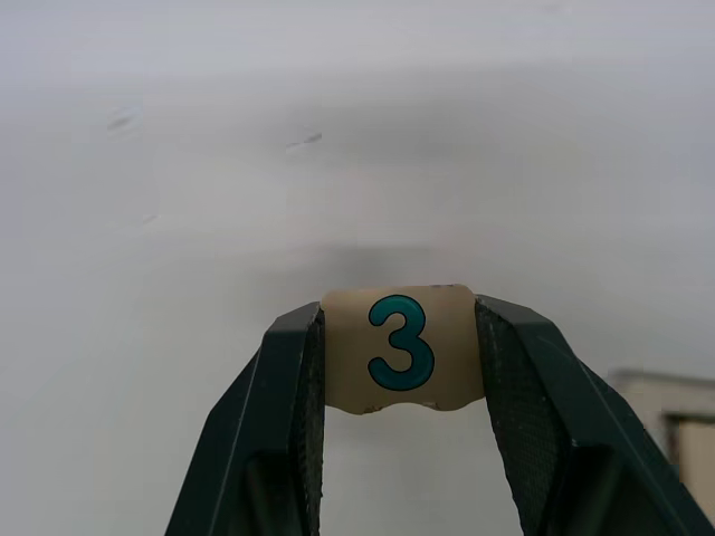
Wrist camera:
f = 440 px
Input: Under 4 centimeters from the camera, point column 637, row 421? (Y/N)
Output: N.
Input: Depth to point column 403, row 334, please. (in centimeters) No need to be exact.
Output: 9 centimeters.
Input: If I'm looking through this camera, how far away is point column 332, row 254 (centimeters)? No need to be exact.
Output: 14 centimeters.
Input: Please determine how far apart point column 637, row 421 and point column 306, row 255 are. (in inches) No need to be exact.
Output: 4 inches.
